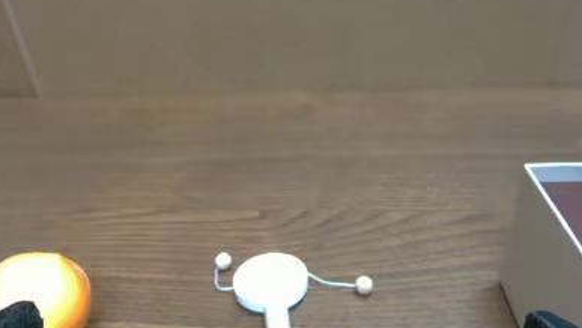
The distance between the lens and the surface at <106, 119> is 57.8 cm.
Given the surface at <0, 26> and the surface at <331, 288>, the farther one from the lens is the surface at <0, 26>.
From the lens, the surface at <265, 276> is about 33.1 cm away.
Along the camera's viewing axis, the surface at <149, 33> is 58.4 cm out.
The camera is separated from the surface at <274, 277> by 32.9 cm.
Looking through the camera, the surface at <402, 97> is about 57.3 cm away.
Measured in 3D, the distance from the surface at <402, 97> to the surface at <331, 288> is 31.0 cm.
